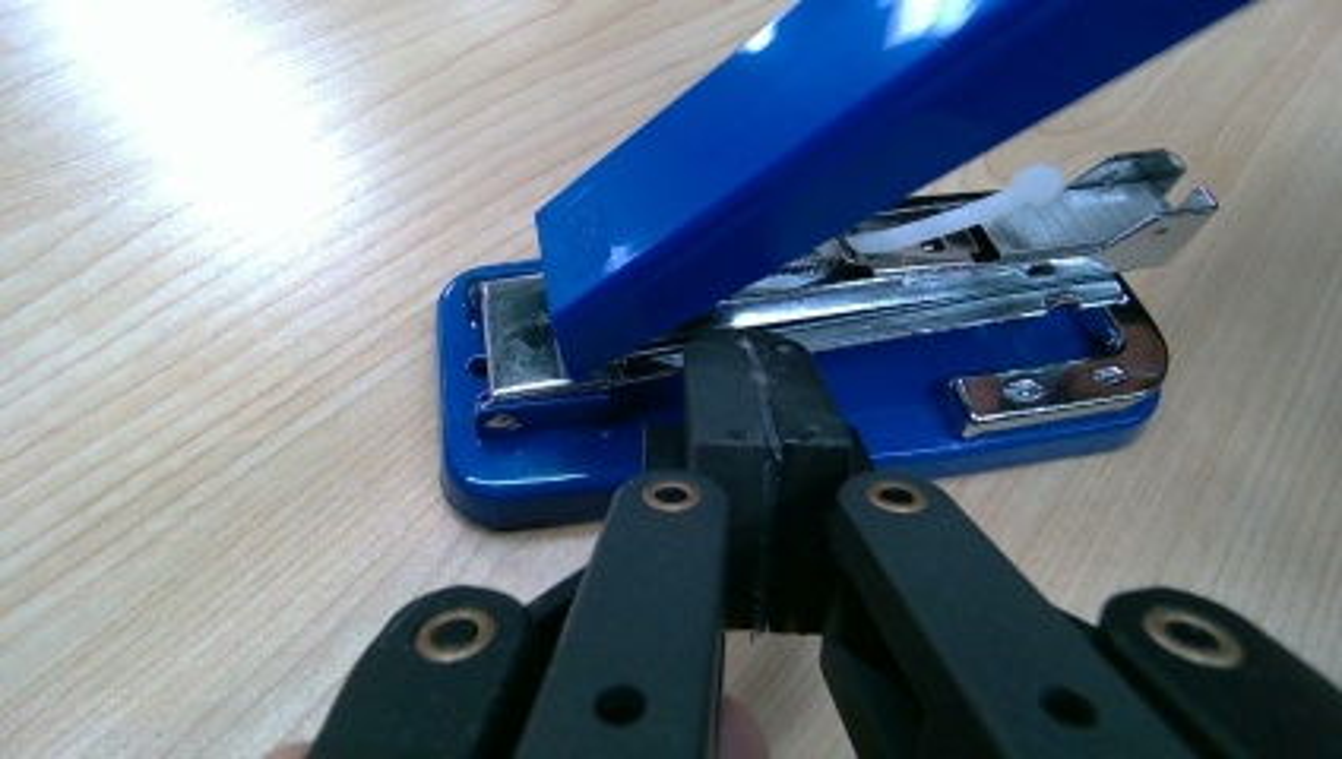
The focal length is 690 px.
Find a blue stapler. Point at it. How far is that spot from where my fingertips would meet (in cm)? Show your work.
Where the fingertips would meet: pixel (729, 425), depth ≈ 11.4 cm
Blue stapler: pixel (742, 222), depth ≈ 8.2 cm
Ahead = object depth - fingertip depth = 8.2 - 11.4 = -3.2 cm
Right of the fingertips ≈ -0.1 cm
Down from the fingertips ≈ -2.6 cm
Straight-line distance = √(ahead² + right² + down²) = √((-3.2)² + (-0.1)² + (-2.6)²) = 4.1 cm
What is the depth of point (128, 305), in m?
0.130
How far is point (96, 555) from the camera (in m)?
0.104
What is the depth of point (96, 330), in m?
0.126
